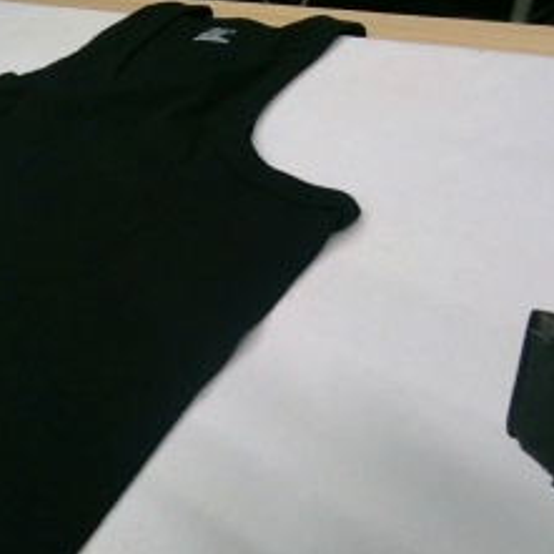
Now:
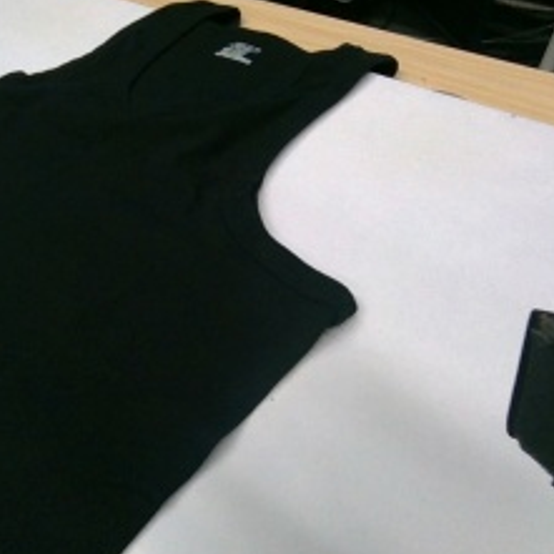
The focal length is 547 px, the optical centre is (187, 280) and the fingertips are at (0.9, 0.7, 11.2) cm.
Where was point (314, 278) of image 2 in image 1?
[314, 192]
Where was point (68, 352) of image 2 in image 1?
[83, 283]
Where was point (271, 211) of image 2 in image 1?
[266, 147]
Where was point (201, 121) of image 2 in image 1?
[189, 86]
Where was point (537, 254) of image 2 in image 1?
[522, 150]
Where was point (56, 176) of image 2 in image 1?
[54, 148]
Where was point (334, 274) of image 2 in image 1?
[335, 185]
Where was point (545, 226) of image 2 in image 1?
[526, 129]
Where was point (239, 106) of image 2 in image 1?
[223, 71]
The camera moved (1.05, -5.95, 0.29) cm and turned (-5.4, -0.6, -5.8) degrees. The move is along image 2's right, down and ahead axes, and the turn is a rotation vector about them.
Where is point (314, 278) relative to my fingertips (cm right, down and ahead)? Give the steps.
In image 1: (314, 192)
Lens distortion: small
Without the rotation = (314, 192) rotated by (5.4, 0.6, 5.8) degrees = (334, 152)
Disparity in y = 152 - 278 = -126 px
Pixels from centre = 152 - 280 = -128 px
Depth = (focal length × move down - pixels from centre × move ahead) / disparity = (547 × (-5.95) - (-128) × 0.29) / (-126) = (-3254.65 - (-37.12)) / (-126) = -3217.53 / (-126) = 25.5 cm
Right of the camera = (x - centre x) × depth / focal length = (314 - 187) × 25.5 / 547 = 5.9 cm
Down from the camera = (y - centre y) × depth / focal length = (278 - 280) × 25.5 / 547 = -0.1 cm
Offset = (right, down, depth) - fingertips = (5.9, -0.1, 25.5) - (0.9, 0.7, 11.2) = (5.0, -0.8, 14.3) cm
Is that point where the fingertips would close? no
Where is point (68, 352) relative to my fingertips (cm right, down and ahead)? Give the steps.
In image 1: (83, 283)
Lens distortion: small
Without the rotation = (83, 283) rotated by (5.4, 0.6, 5.8) degrees = (91, 221)
Disparity in y = 221 - 352 = -131 px
Pixels from centre = 221 - 280 = -59 px
Depth = (focal length × move down - pixels from centre × move ahead) / disparity = (547 × (-5.95) - (-59) × 0.29) / (-131) = (-3254.65 - (-17.11)) / (-131) = -3237.54 / (-131) = 24.7 cm
Right of the camera = (x - centre x) × depth / focal length = (68 - 187) × 24.7 / 547 = -5.4 cm
Down from the camera = (y - centre y) × depth / focal length = (352 - 280) × 24.7 / 547 = 3.3 cm
Offset = (right, down, depth) - fingertips = (-5.4, 3.3, 24.7) - (0.9, 0.7, 11.2) = (-6.3, 2.6, 13.5) cm
Is that point where the fingertips would close? no
